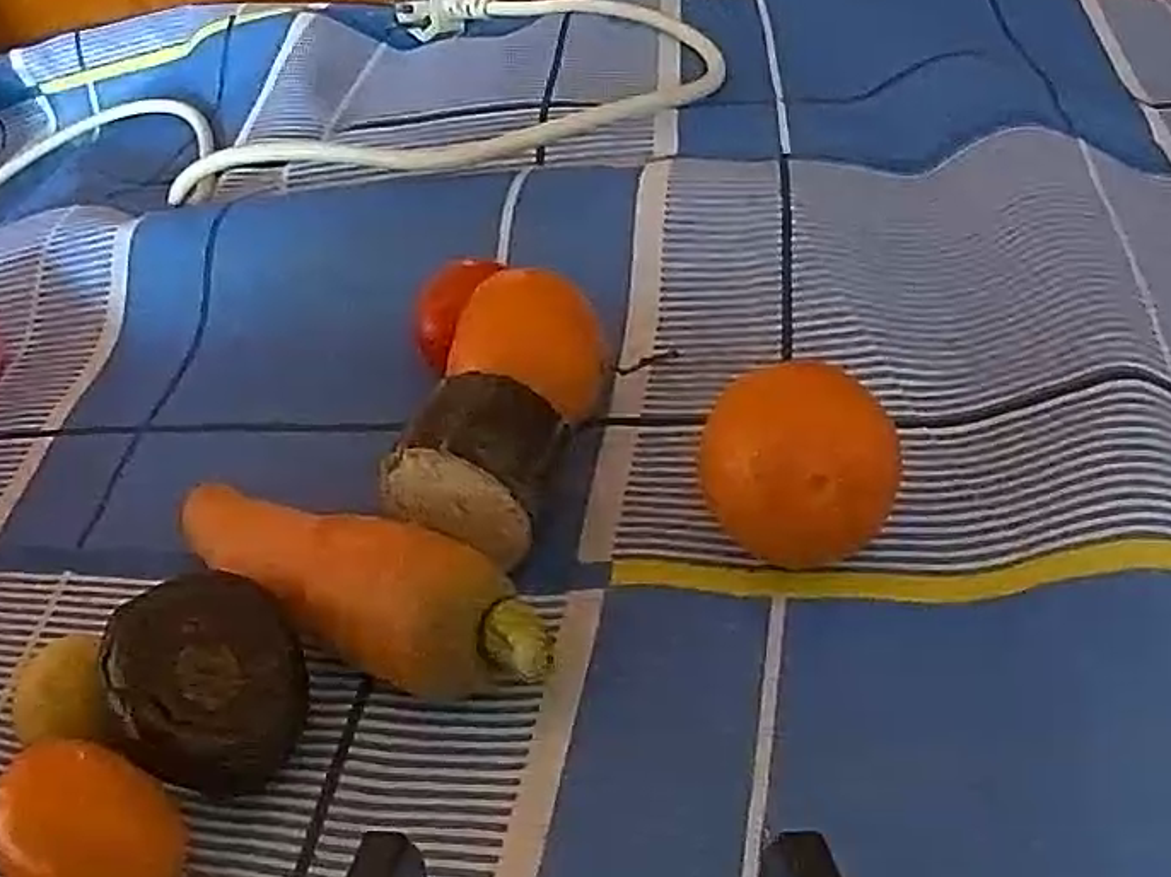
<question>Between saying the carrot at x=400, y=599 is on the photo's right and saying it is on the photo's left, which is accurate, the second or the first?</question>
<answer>The second.</answer>
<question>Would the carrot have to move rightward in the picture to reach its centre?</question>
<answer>Yes.</answer>
